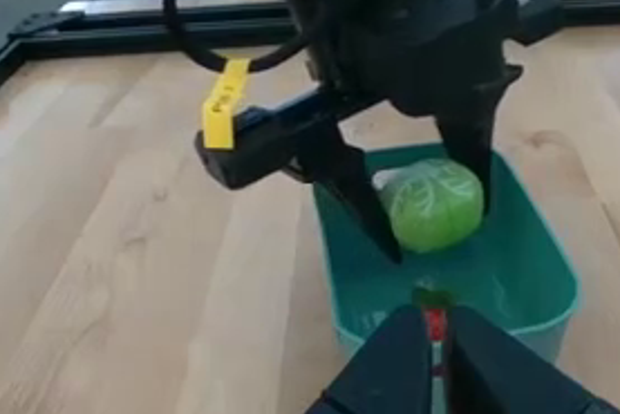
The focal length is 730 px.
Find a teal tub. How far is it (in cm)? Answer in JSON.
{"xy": [504, 274], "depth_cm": 37.4}
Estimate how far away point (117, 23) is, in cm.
71.9
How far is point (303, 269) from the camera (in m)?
0.40
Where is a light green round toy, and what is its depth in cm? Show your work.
Location: (435, 200)
Opposite edges: (389, 220), (482, 187)
Size in pixels = √((482 - 389)² + (220 - 187)²) = 99 px
Physical size ≈ 4.6 cm
Distance from the camera = focal length · physical size / size in pixels = 730 · 4.6 / 99 = 33.9 cm
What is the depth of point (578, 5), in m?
0.68
